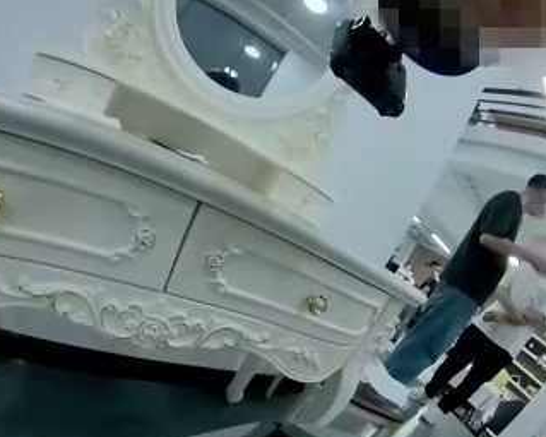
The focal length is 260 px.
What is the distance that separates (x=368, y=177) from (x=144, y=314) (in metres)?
0.78

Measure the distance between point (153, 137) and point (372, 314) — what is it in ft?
1.74

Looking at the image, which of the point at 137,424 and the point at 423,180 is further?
the point at 423,180

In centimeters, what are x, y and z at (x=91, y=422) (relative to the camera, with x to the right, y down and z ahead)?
(-54.8, 55.0, 50.1)

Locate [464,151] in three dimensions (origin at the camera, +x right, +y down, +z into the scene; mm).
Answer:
(2290, -943, 2844)

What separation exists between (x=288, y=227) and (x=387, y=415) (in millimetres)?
673

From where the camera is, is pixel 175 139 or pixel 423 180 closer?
pixel 175 139

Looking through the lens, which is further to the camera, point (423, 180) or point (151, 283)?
point (423, 180)

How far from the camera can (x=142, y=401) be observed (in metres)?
0.66

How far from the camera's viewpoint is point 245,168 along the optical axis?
58.4 centimetres

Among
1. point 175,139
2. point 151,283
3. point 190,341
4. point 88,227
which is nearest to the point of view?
point 88,227

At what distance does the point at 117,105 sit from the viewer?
44.3 cm

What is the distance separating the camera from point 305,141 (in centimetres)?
71.4

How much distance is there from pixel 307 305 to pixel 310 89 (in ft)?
1.88

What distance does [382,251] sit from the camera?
3.248 feet

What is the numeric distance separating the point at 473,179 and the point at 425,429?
317.1cm

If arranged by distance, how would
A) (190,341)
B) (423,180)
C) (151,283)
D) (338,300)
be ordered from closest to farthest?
(151,283)
(190,341)
(338,300)
(423,180)

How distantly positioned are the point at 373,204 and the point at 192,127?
0.65 meters

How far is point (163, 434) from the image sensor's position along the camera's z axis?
580 millimetres

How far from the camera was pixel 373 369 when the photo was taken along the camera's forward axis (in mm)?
704

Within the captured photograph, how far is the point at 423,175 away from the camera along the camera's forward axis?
97.8 cm

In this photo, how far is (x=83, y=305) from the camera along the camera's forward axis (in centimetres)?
24.2

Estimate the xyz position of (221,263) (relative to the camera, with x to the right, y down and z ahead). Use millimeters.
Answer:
(-62, 52, 304)
